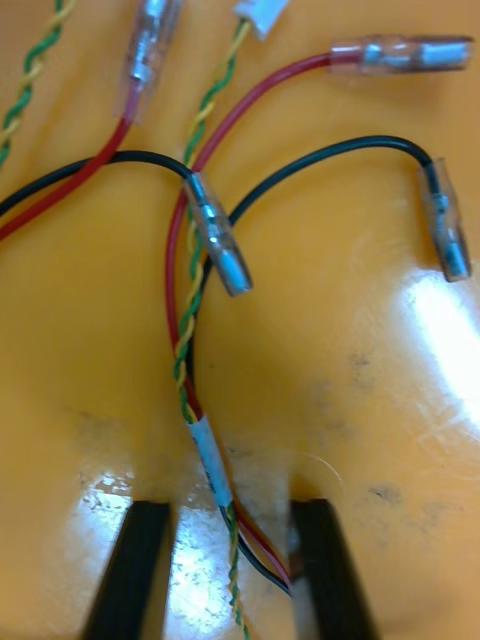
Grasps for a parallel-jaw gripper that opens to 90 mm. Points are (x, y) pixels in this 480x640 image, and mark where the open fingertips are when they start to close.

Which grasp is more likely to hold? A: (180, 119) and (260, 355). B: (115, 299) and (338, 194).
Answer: B

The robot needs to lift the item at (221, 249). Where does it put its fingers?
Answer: [[154, 265], [288, 215]]

